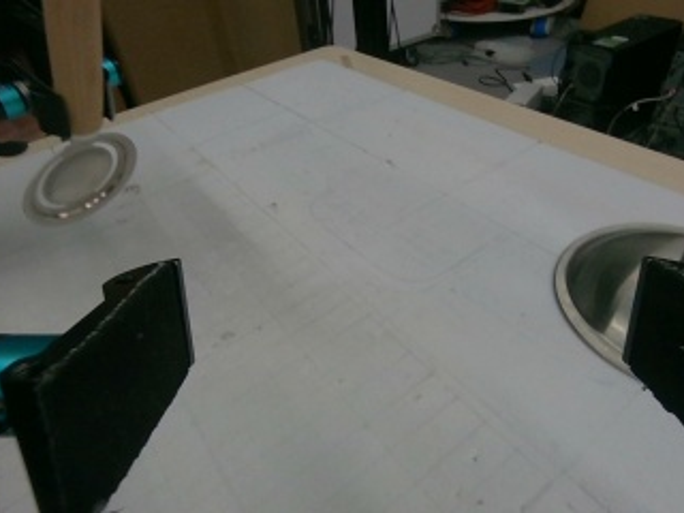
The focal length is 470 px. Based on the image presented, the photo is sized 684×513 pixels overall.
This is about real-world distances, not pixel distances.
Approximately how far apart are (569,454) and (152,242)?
0.331 meters

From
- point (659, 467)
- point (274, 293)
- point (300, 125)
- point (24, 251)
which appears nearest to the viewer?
point (659, 467)

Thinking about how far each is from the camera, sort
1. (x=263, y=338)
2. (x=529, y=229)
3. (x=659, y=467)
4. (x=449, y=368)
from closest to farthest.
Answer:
(x=659, y=467), (x=449, y=368), (x=263, y=338), (x=529, y=229)

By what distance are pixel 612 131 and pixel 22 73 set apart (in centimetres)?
179.4

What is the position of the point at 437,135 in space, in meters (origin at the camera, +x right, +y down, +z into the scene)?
(0.098, -0.124, 0.474)

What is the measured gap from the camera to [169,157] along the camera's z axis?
500mm

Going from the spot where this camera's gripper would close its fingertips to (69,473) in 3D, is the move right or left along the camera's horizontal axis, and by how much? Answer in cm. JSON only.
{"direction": "left", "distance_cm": 4.5}

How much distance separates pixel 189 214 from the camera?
41.3cm

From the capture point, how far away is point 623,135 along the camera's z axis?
161.1cm

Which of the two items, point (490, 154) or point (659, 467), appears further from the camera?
point (490, 154)

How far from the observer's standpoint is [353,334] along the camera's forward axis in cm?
28.9

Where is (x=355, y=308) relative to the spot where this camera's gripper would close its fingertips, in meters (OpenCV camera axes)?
(-0.003, 0.028, 0.193)

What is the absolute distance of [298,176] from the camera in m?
0.441

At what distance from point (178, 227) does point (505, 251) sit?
26.6 cm

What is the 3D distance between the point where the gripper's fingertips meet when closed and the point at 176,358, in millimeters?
51

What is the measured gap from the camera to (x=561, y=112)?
5.451ft

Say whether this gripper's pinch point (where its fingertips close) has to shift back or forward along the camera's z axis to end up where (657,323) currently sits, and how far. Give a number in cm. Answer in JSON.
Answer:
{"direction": "back", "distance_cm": 3.0}

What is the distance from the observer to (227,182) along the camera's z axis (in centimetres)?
44.6

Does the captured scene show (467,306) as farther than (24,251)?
No

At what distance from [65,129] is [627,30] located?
183.1 centimetres

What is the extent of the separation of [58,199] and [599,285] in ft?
1.094

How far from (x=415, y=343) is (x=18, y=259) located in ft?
1.095

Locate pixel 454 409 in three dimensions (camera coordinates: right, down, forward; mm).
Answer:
(59, 81, 243)

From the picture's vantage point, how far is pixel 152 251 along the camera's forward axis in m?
0.377

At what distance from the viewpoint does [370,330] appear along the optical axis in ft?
0.953

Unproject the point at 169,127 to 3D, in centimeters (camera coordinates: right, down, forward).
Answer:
(-20.6, -15.5, 56.2)

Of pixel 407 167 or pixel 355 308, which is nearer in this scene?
pixel 355 308
